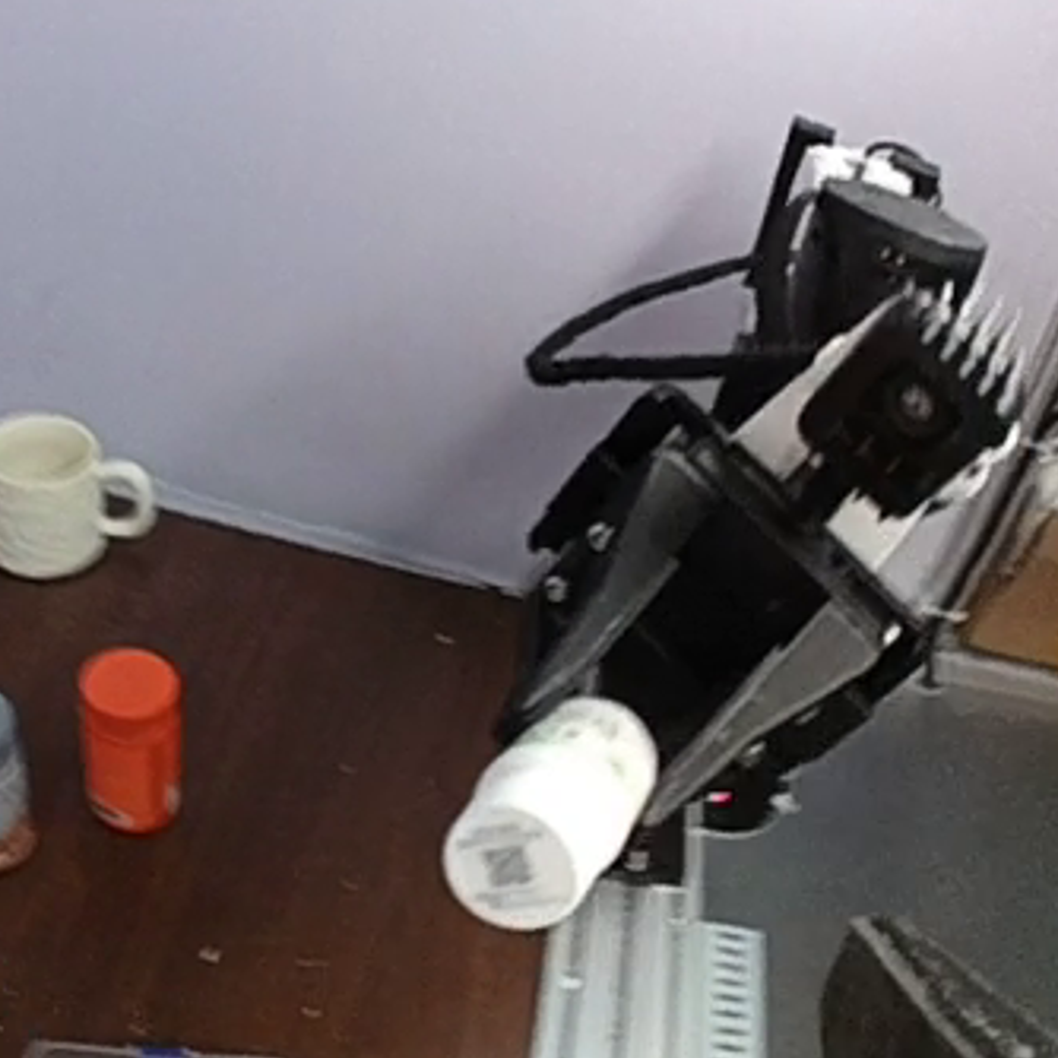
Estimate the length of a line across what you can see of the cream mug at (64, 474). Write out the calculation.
True size ≈ 11.7 cm
Endpoints: (64, 419), (64, 574)
Size in the image = 574 - 419 = 155 px
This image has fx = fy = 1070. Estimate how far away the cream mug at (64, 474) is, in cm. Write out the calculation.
Distance from the camera = focal length · true size / size in the image = 1070 · 11.7 / 155 = 80.8 cm
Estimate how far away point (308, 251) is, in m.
0.782
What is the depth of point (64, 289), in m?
0.847
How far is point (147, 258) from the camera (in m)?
0.815
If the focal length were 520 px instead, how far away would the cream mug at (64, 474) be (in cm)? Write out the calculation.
Distance from the camera = focal length · true size / size in the image = 520 · 11.7 / 155 = 39.3 cm
